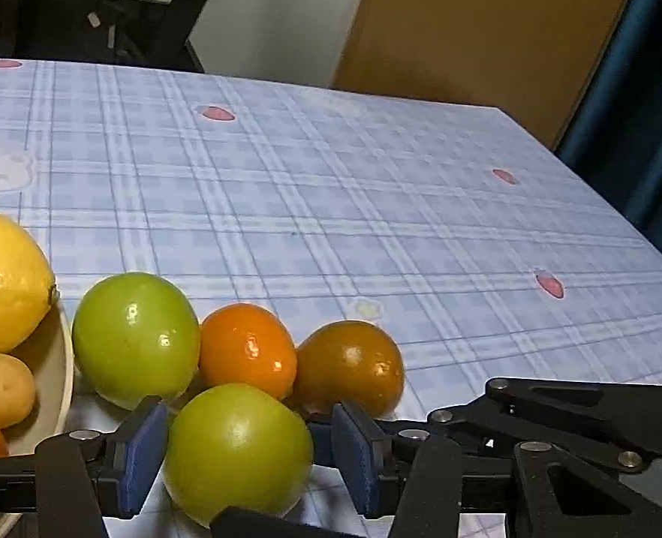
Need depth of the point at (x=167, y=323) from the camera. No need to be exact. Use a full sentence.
In camera coordinates, the point at (x=167, y=323) has a depth of 0.18 m.

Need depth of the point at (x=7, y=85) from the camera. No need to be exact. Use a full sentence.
In camera coordinates, the point at (x=7, y=85) has a depth of 0.34 m.

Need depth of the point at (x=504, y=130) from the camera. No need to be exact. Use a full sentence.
In camera coordinates, the point at (x=504, y=130) has a depth of 0.63 m.

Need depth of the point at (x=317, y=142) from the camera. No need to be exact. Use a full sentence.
In camera coordinates, the point at (x=317, y=142) has a depth of 0.42 m.

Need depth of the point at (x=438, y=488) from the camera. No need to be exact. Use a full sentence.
In camera coordinates, the point at (x=438, y=488) has a depth of 0.08 m.

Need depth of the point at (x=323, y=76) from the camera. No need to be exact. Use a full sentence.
In camera coordinates, the point at (x=323, y=76) has a depth of 1.31 m.

